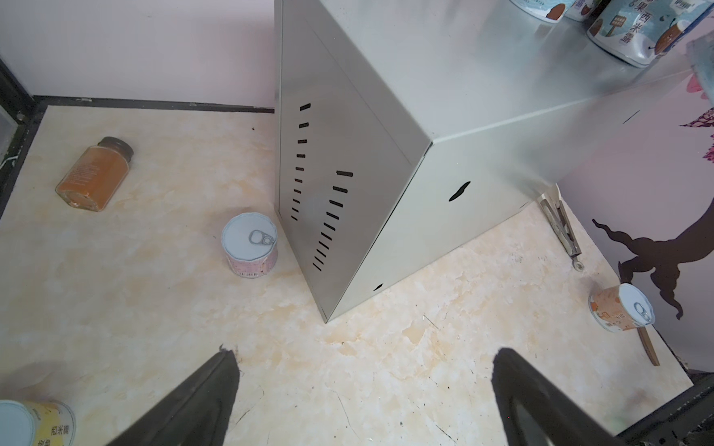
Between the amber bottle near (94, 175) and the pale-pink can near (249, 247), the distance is 24.7 cm.
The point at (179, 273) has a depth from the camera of 40.2 cm.
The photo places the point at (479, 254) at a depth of 55.7 cm.
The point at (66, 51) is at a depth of 45.9 cm.
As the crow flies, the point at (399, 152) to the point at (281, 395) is 34.7 cm.
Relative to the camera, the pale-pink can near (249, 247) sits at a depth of 38.5 cm.
